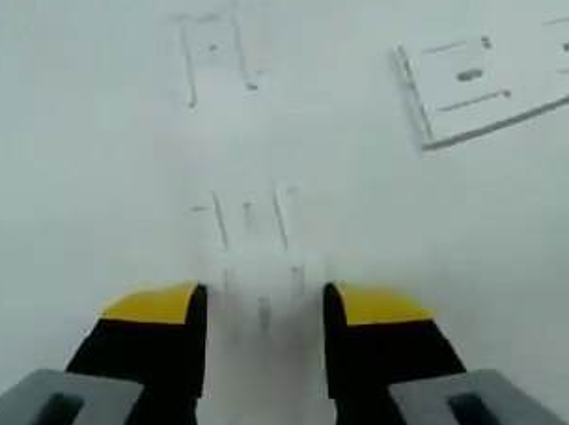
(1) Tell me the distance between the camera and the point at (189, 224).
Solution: 13.7 centimetres
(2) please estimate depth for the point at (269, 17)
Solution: 13.5 centimetres
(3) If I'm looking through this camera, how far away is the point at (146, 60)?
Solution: 13.5 centimetres
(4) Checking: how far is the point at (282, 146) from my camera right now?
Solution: 13.6 centimetres
